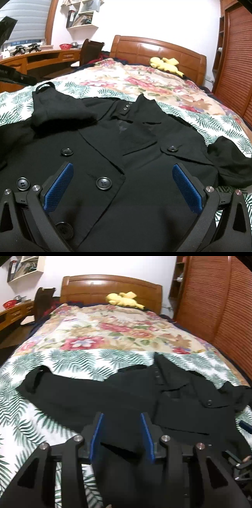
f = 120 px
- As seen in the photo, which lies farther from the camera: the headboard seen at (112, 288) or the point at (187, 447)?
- The headboard seen at (112, 288) is farther.
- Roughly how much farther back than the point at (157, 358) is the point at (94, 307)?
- Depth difference is 27.6 inches.
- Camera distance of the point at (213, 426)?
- Depth: 9.9 inches.
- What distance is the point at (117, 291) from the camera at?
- Depth: 50.4 inches.
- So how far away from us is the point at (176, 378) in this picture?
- It's roughly 15.0 inches from the lens.
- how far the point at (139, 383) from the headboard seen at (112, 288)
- Close to 62.2 inches.
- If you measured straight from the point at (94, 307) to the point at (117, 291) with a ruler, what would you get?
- 19.2 inches or so.
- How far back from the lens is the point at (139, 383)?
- Estimated at 13.1 inches.
